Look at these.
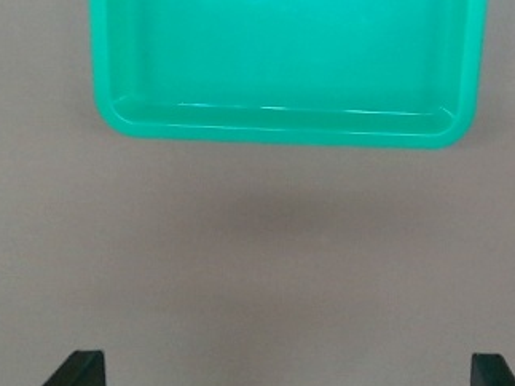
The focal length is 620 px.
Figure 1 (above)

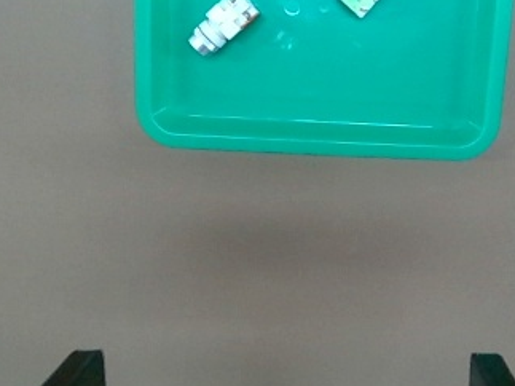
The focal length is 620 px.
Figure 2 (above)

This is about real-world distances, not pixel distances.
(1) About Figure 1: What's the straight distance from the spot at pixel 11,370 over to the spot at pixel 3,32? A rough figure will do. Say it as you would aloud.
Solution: thirty-five centimetres
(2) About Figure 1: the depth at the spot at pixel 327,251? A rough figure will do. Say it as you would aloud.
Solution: sixty-one centimetres
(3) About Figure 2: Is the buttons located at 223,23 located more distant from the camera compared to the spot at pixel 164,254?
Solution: no
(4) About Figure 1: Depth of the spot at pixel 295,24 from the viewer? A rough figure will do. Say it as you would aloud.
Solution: fifty-four centimetres
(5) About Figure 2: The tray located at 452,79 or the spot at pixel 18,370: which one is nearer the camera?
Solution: the tray located at 452,79
